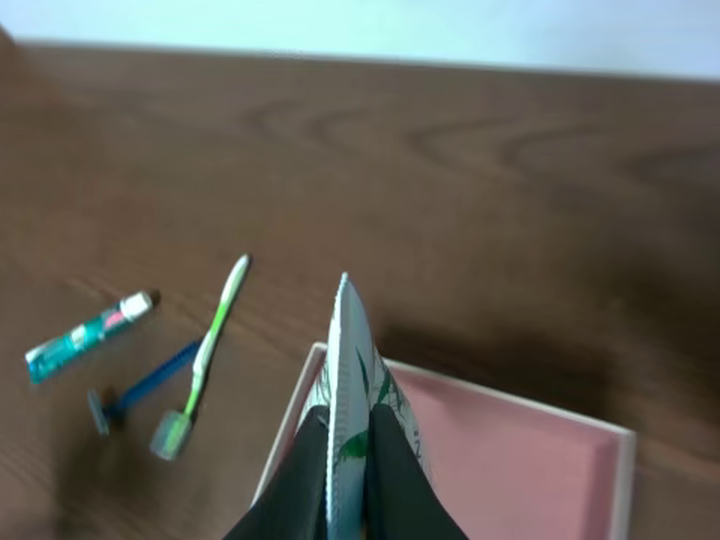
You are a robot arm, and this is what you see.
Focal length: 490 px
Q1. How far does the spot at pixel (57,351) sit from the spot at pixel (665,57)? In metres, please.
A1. 0.627 metres

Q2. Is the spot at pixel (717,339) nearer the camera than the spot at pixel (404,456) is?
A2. no

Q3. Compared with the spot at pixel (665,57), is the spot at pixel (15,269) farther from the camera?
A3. yes

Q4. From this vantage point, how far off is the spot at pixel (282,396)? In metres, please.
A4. 0.409 metres

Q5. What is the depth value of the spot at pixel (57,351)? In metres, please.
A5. 0.467 metres

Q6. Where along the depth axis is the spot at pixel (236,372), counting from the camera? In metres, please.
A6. 0.429 metres

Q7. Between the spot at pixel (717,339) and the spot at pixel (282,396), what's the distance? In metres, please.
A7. 0.331 metres

